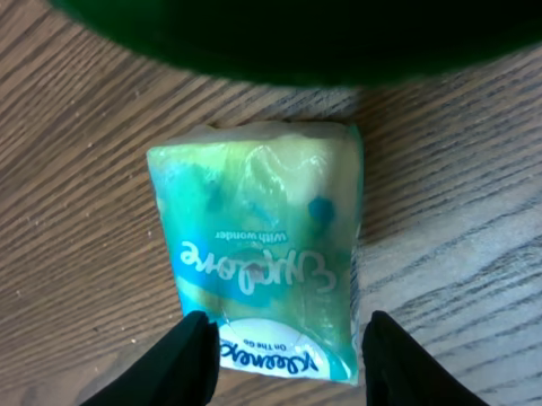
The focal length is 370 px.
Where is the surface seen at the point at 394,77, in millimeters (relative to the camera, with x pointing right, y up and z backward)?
(33, 33, -96)

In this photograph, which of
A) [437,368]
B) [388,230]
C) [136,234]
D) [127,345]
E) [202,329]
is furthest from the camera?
[127,345]

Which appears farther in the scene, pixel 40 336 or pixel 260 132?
pixel 40 336

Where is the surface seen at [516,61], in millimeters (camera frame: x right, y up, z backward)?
(60, 35, -88)

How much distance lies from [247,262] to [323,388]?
7.9 centimetres

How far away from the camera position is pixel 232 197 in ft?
0.30

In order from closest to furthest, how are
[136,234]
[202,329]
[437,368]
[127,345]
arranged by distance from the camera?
[437,368]
[202,329]
[136,234]
[127,345]

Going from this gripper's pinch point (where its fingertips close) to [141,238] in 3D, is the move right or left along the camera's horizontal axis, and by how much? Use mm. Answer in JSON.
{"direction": "left", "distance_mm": 50}

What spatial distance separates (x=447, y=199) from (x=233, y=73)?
0.236 ft

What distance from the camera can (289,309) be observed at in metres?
0.10

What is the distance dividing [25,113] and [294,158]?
0.11 metres

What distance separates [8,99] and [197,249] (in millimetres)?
95

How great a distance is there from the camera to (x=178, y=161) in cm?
9.2

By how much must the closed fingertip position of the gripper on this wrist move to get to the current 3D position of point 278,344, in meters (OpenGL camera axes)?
(0.001, -0.005, -0.006)

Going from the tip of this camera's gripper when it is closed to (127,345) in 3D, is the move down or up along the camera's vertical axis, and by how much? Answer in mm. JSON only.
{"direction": "down", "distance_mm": 29}

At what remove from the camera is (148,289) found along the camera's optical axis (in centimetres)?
14.7

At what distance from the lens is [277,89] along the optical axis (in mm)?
106

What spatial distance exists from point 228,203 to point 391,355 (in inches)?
1.96

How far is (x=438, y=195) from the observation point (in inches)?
4.10

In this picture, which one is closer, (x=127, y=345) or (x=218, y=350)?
(x=218, y=350)

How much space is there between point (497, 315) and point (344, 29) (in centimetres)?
9.7

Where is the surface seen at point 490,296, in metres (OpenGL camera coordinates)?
(0.068, -0.029, -0.111)

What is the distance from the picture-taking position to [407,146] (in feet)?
0.33

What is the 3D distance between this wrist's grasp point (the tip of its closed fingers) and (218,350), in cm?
2.0

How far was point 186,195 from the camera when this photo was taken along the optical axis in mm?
95

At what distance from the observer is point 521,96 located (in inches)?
3.55

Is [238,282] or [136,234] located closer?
[238,282]
